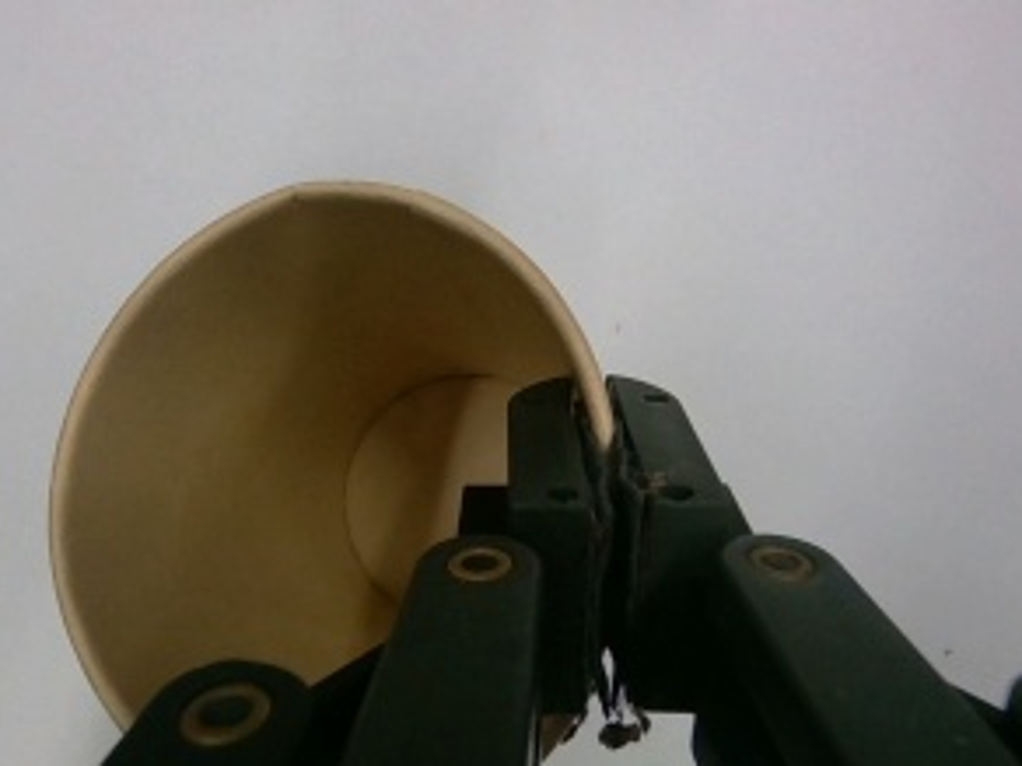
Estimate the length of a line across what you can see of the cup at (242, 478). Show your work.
Physical span: about 7.3 cm
Endpoints: (71, 637), (503, 238)
Span in pixels = sqrt((503 - 71)^2 + (637 - 238)^2) = 588 px
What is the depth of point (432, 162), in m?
0.226
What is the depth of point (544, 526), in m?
0.078
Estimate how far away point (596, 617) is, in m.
0.081
